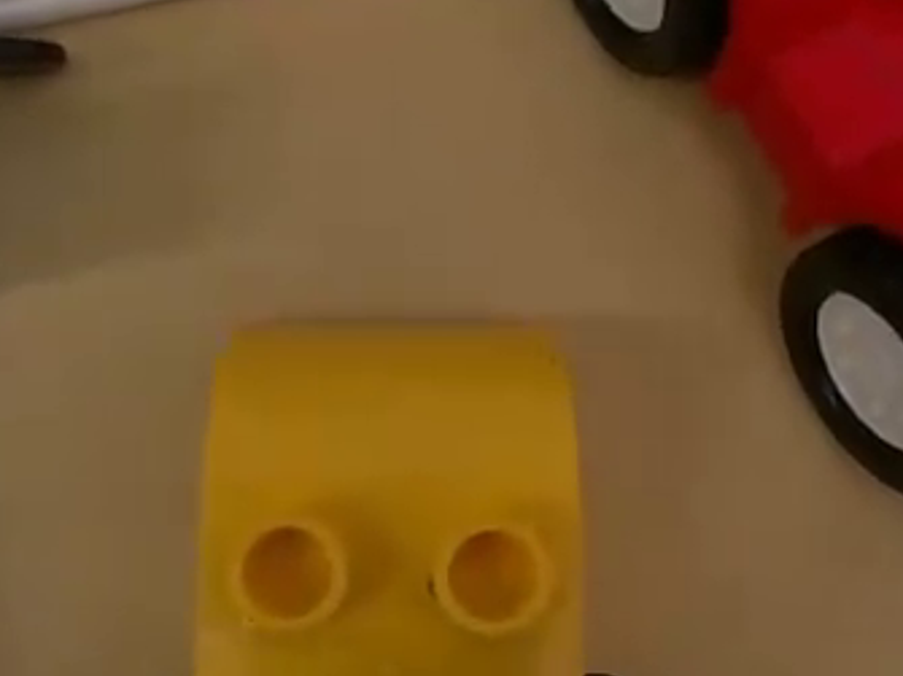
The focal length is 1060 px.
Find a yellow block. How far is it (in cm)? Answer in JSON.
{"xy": [389, 647], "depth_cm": 8.3}
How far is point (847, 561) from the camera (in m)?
0.109
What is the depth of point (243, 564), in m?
0.083
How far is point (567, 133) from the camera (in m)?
0.117
